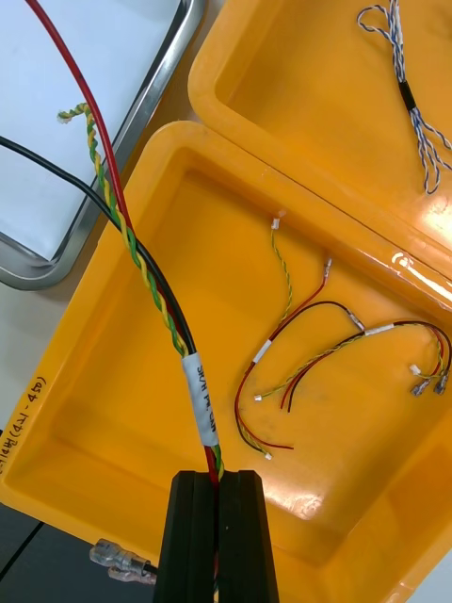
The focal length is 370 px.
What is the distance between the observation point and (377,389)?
32.6 centimetres

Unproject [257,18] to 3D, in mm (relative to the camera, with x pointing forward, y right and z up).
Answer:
(217, 23, 167)

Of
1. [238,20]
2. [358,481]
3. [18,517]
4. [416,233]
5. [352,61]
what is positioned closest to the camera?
[238,20]

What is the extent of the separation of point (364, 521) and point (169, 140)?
0.376 metres

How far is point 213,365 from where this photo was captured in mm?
320

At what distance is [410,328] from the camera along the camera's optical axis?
31.2cm

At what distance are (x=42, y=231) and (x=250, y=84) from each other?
194 millimetres

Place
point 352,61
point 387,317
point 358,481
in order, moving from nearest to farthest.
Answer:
point 352,61 → point 387,317 → point 358,481

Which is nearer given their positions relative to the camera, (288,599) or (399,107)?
(399,107)

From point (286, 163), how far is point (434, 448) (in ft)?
0.924

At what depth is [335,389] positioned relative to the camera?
1.069 feet

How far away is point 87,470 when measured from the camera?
32.8 cm

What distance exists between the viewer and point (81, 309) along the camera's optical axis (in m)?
0.243

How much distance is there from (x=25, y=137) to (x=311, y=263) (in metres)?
0.239

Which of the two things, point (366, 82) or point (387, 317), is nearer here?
point (366, 82)

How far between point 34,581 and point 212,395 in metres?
0.340

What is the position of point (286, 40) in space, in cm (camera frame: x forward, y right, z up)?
(26.2, 4.9, 18.6)

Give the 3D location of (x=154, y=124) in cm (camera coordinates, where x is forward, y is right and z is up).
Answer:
(27.5, -4.7, 13.1)

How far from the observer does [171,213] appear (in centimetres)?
29.2

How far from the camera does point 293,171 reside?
0.730ft

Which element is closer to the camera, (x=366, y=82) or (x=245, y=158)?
(x=245, y=158)

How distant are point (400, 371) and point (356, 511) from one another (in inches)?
5.81

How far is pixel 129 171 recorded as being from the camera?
0.896ft
